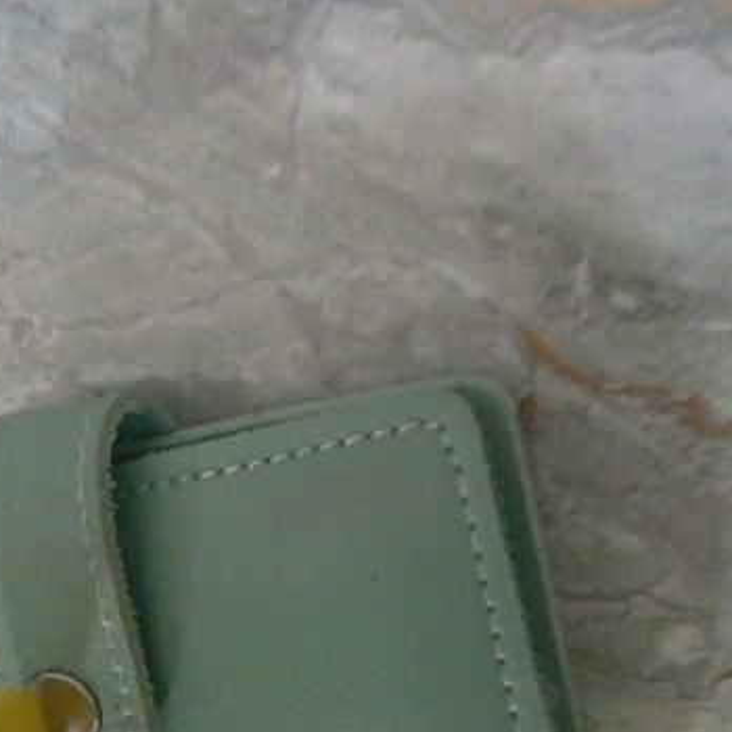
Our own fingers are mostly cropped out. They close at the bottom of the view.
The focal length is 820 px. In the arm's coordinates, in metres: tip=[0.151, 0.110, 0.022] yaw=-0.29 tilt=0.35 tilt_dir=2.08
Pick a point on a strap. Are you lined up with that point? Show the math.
Strap: at (38, 540)
Spot straight below the gripper: (416, 723)
Gap right in the picture ≈ -0.045 m
Gap up in the picture ≈ 0.020 m
Picture right, in the arm's axes = (cos(yaw), sin(yaw)) = (cos(-0.29), sin(-0.29)) = (0.958, -0.286)
Picture up, in the arm's axes = (-sin(yaw), cos(yaw)) = (0.286, 0.958)
Move = gap right × picture right + gap up × picture up = -0.045 × (0.958, -0.286) + 0.020 × (0.286, 0.958) = (-0.037, 0.032) m
Goal = tip + move = (0.151, 0.110) + (-0.037, 0.032) = (0.114, 0.142) m
Length of the move = √((-0.037)² + 0.032²) = 0.049 m
Lined up (within 0.02 m)? 0.049 ≥ 0.02, so no
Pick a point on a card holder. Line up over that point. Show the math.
Card holder: at (300, 687)
Spot straight below the gripper: (416, 723)
Gap right in the picture ≈ -0.014 m
Gap up in the picture ≈ 0.002 m
Picture right, in the arm's axes = (cos(yaw), sin(yaw)) = (cos(-0.29), sin(-0.29)) = (0.958, -0.286)
Picture up, in the arm's axes = (-sin(yaw), cos(yaw)) = (0.286, 0.958)
Move = gap right × picture right + gap up × picture up = -0.014 × (0.958, -0.286) + 0.002 × (0.286, 0.958) = (-0.013, 0.006) m
Goal = tip + move = (0.151, 0.110) + (-0.013, 0.006) = (0.138, 0.116) m
Length of the move = √((-0.013)² + 0.006²) = 0.014 m
Lined up already (within 0.02 m)? 0.014 < 0.02, so yes
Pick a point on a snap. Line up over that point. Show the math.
Snap: at (63, 707)
Spot straight below the gripper: (416, 723)
Gap right in the picture ≈ -0.043 m
Gap up in the picture ≈ 0.000 m
Picture right, in the arm's axes = (cos(yaw), sin(yaw)) = (cos(-0.29), sin(-0.29)) = (0.958, -0.286)
Picture up, in the arm's axes = (-sin(yaw), cos(yaw)) = (0.286, 0.958)
Move = gap right × picture right + gap up × picture up = -0.043 × (0.958, -0.286) + 0.000 × (0.286, 0.958) = (-0.041, 0.012) m
Goal = tip + move = (0.151, 0.110) + (-0.041, 0.012) = (0.110, 0.122) m
Length of the move = √((-0.041)² + 0.012²) = 0.043 m
Lined up already (within 0.02 m)? 0.043 ≥ 0.02, so no
